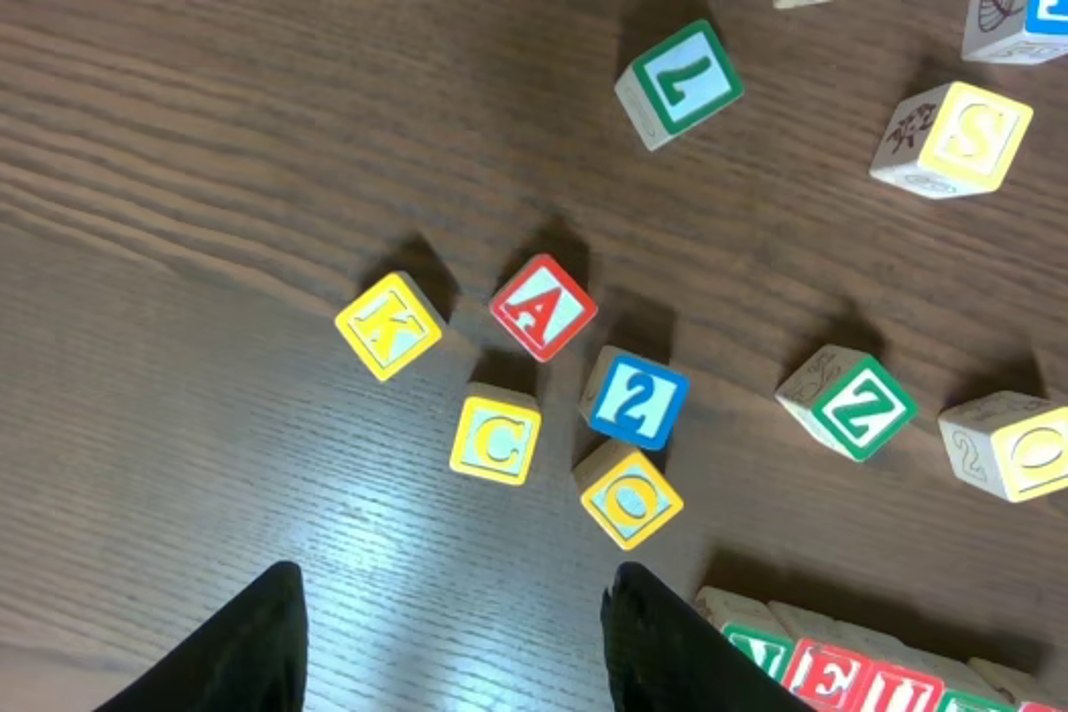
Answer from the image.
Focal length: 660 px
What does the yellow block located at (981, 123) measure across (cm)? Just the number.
2.9
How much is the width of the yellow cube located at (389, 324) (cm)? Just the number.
3.3
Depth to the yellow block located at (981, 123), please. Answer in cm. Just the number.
22.4
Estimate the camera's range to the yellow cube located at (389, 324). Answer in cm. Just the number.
24.5
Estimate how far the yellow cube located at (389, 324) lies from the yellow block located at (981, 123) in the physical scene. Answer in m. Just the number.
0.217
